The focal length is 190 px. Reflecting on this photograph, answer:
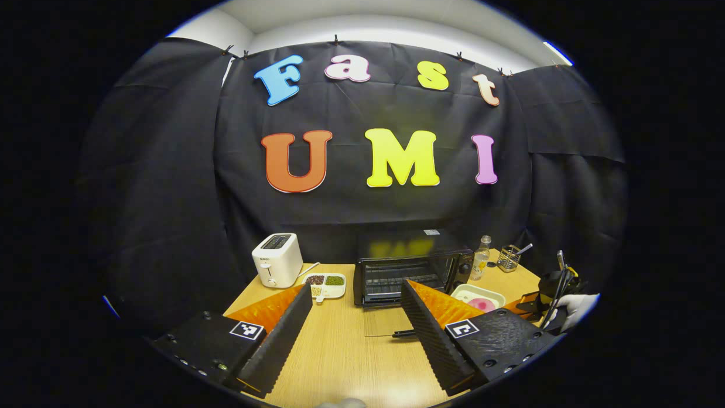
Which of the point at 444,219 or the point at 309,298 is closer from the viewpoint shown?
the point at 309,298

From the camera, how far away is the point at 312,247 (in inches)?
30.14

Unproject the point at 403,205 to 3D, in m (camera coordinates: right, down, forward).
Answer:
(0.175, 0.008, 0.789)

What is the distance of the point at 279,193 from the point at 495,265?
0.973 metres

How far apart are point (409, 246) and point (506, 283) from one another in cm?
44.0

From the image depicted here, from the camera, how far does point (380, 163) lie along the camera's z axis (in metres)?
0.770

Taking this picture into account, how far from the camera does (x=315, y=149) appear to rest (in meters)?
0.724

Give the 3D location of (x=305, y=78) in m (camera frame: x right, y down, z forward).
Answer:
(-0.255, -0.656, 0.643)

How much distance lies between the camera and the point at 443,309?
0.297 ft

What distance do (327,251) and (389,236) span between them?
0.337 meters

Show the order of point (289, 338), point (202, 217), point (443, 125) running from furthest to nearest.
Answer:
point (443, 125) → point (202, 217) → point (289, 338)

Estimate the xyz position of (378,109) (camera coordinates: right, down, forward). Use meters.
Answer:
(0.073, -0.470, 0.725)

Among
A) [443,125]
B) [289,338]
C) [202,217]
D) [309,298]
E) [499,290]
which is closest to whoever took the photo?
[289,338]

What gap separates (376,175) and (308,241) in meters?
0.428

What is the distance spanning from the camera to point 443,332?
0.215 feet

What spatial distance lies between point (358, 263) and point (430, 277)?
0.274 m

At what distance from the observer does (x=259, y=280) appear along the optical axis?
0.556 meters

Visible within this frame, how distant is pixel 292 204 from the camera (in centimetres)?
74.3

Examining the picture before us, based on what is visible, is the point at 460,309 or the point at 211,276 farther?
the point at 211,276

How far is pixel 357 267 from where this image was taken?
423 mm

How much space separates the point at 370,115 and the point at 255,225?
2.474 ft

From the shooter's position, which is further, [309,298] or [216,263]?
[216,263]

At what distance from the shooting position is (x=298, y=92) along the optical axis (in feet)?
2.159
